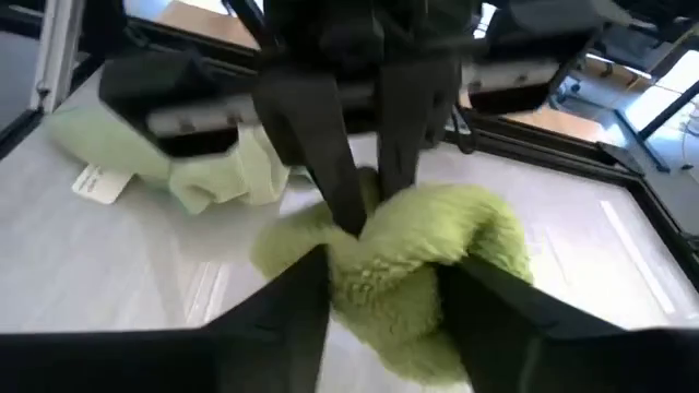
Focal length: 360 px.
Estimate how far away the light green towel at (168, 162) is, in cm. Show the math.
Real span ≈ 18.0 cm
Opposite edges: (63, 148), (286, 178)
Apparent span = √((286 - 63)² + (178 - 148)²) = 225 px
Distance = focal length × real span / apparent span = 360 × 18.0 / 225 = 28.8 cm
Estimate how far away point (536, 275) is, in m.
0.348
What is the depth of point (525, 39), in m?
0.128
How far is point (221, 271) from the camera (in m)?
0.259
